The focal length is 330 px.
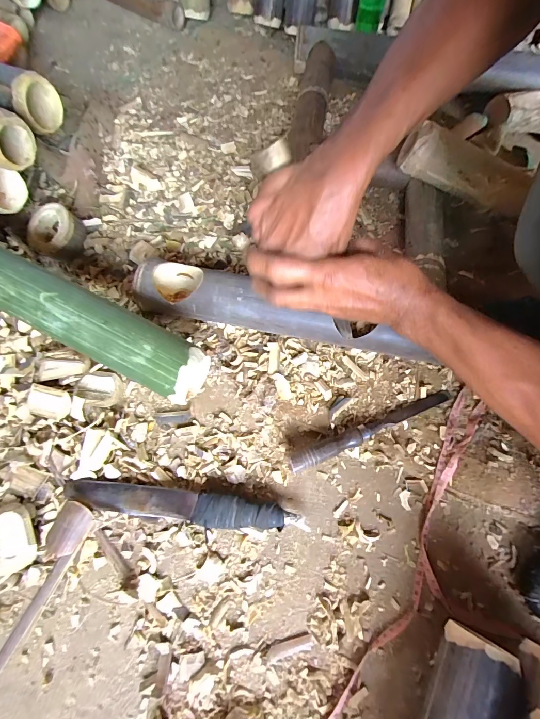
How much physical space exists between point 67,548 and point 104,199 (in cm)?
51.2

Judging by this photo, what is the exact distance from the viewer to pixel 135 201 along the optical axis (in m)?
0.552

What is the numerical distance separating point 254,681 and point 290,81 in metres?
0.993

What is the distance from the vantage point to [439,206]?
0.508 meters

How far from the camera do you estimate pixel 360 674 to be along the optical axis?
1.123ft

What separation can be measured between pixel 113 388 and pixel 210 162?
43.9 centimetres

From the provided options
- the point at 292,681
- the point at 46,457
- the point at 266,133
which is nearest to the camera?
the point at 292,681

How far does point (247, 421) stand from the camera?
44.1cm

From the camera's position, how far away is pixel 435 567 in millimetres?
382

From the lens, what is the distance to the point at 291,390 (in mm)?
448

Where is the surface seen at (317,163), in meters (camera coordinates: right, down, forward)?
(0.039, -0.160, 0.270)

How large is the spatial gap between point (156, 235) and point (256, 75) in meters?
0.480

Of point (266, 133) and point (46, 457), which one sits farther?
point (266, 133)

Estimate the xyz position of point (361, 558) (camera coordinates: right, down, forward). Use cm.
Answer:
(10.6, 23.2, 38.4)

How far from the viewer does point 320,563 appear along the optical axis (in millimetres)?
380

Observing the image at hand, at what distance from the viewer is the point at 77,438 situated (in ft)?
1.331

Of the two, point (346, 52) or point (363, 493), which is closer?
point (363, 493)

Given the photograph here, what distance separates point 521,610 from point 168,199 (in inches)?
29.20

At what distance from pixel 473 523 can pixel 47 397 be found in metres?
0.552

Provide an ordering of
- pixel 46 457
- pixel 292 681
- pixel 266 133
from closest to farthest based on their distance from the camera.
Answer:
1. pixel 292 681
2. pixel 46 457
3. pixel 266 133

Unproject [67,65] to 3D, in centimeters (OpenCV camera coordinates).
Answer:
(-42.8, -62.2, 69.5)

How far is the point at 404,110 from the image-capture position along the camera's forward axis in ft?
0.814

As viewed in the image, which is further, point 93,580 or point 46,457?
point 46,457
